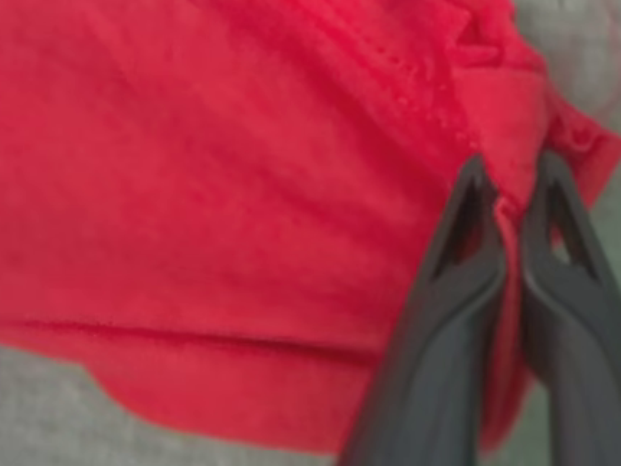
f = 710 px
Input: What's the range from the camera to the surface at (x=339, y=12) (inches)? Leave out the unit.
Output: 4.3
Input: Guess how far the surface at (x=79, y=322) is from the lens. Answer in inches. Leave out the unit.
Output: 4.9
Input: Need depth of the surface at (x=441, y=129) from the camera. Answer in inches. Leave out the unit.
Output: 4.1
Input: So is the surface at (x=167, y=260) further from the camera than 3 in, would you say? True or false?
Output: True.
Input: The surface at (x=529, y=183) closer than the surface at (x=205, y=355)? True or false?
Output: True.
Input: distance camera the surface at (x=32, y=411)
Answer in inches. Leave out the unit.
Output: 5.1
